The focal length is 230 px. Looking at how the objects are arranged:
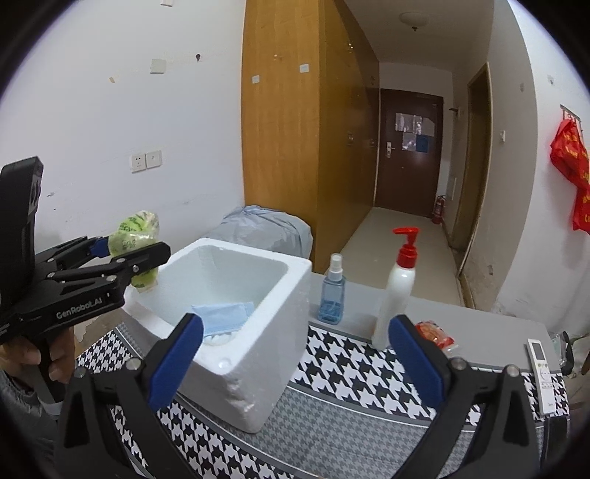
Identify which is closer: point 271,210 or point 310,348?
point 310,348

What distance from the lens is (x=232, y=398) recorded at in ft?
0.505

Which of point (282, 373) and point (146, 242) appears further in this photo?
point (282, 373)

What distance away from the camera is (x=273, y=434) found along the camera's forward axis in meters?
0.207

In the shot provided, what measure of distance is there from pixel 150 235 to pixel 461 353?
1.550ft

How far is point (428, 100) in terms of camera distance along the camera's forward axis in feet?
8.052

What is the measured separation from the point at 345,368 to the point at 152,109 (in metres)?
1.288

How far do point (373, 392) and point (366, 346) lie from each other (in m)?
0.089

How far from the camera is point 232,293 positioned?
1.033 ft

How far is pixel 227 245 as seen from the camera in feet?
0.988

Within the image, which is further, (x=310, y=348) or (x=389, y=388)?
(x=310, y=348)

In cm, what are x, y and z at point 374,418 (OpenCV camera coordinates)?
(10.3, 21.7, 22.0)

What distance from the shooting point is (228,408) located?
168 millimetres

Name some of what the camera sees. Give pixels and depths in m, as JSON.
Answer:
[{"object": "box", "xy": [258, 354], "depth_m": 0.167}, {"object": "mask", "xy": [225, 317], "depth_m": 0.278}]

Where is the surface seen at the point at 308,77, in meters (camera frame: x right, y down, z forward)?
(0.080, -1.032, 1.054)

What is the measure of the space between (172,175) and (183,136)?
0.766ft

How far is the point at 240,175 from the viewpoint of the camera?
5.082ft

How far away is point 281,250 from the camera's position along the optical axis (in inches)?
50.30
